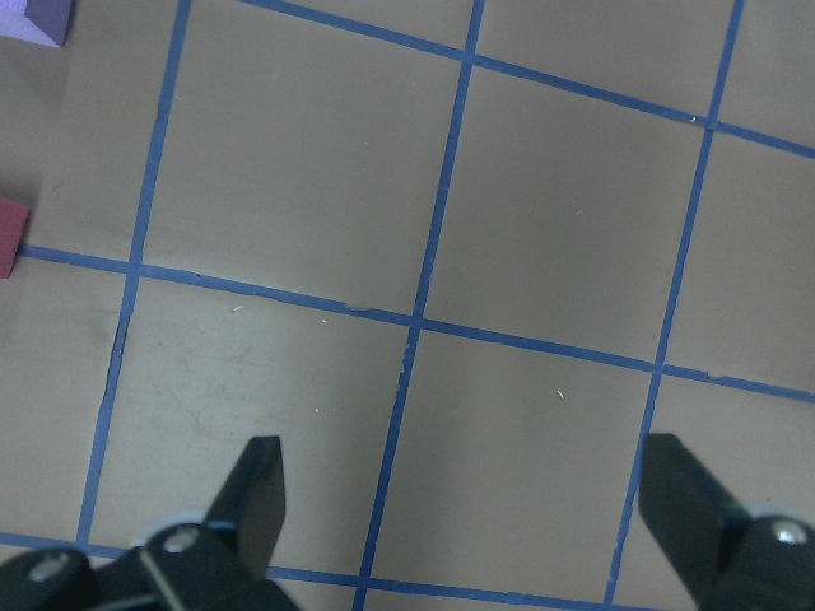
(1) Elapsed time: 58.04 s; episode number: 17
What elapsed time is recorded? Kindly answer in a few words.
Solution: 58.04 seconds
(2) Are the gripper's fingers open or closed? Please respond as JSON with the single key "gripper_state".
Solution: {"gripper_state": "open"}
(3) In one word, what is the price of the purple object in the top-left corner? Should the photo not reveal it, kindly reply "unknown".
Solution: Unknown
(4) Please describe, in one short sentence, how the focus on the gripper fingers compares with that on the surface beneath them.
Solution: The gripper fingers are blurred, whereas the surface is in sharper focus.
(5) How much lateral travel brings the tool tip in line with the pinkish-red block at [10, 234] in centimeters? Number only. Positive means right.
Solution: -32.9
